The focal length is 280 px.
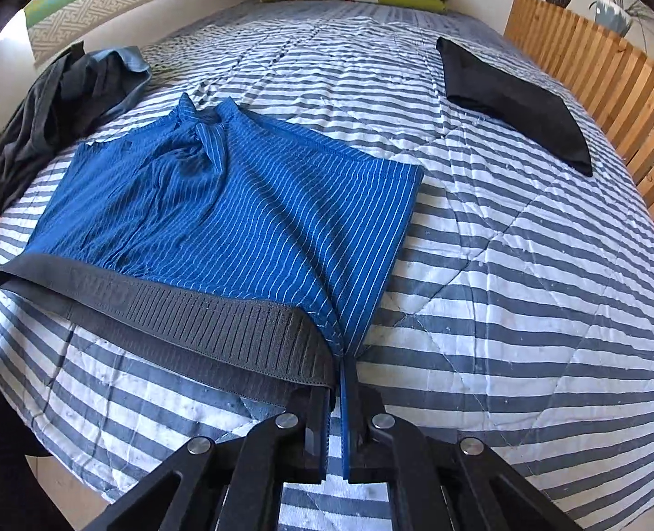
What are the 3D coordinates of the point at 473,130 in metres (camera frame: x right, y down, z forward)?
(0.156, -0.151, 0.252)

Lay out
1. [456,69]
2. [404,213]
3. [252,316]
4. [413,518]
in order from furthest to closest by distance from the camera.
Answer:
[456,69] > [404,213] > [252,316] > [413,518]

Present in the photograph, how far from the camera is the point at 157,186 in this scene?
0.672ft

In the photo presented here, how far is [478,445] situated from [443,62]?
47.5 centimetres

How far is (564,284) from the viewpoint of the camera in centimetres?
16.3

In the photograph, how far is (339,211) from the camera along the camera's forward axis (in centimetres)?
18.7

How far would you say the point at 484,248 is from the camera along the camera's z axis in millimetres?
177

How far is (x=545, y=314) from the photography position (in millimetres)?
151

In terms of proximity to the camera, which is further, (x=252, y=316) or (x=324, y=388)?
(x=252, y=316)

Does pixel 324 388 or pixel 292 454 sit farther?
pixel 324 388

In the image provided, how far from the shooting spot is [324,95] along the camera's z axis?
0.916ft

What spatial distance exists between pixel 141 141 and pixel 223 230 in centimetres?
20.2

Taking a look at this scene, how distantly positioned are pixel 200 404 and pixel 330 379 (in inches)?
3.26

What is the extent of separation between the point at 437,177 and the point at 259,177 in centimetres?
14.0

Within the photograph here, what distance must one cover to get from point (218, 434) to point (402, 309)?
4.96 inches

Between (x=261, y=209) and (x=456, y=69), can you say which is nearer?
(x=261, y=209)

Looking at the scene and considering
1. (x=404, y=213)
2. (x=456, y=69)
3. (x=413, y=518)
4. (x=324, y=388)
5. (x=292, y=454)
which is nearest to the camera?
(x=413, y=518)

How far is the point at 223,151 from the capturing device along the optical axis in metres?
0.22

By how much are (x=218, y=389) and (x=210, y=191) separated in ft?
0.47

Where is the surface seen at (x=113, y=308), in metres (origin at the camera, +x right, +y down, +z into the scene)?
(-0.129, 0.022, 0.133)

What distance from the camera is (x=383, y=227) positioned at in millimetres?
180

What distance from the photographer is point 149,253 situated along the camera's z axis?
0.576 ft

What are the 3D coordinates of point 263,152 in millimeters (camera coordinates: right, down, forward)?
(-53, -95, 219)
